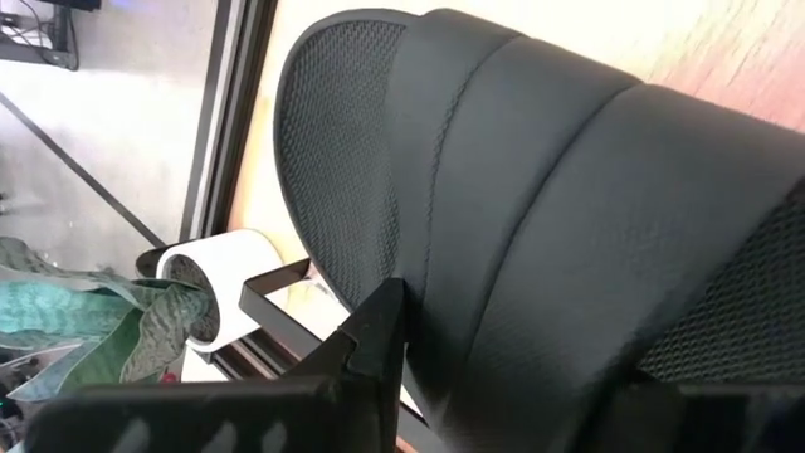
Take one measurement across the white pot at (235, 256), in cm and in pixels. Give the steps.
Actual span ≈ 9.3 cm
Edges: (206, 238), (247, 332)
Span in pixels = √((247 - 206)² + (332 - 238)²) = 103 px
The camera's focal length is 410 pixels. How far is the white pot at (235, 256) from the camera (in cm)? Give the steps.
Depth = focal length · actual span / span in pixels = 410 · 9.3 / 103 = 37.0 cm
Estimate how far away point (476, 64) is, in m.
0.08
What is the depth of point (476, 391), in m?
0.09
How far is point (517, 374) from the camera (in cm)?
7.5
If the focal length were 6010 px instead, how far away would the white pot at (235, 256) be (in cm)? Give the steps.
Depth = focal length · actual span / span in pixels = 6010 · 9.3 / 103 = 542.7 cm
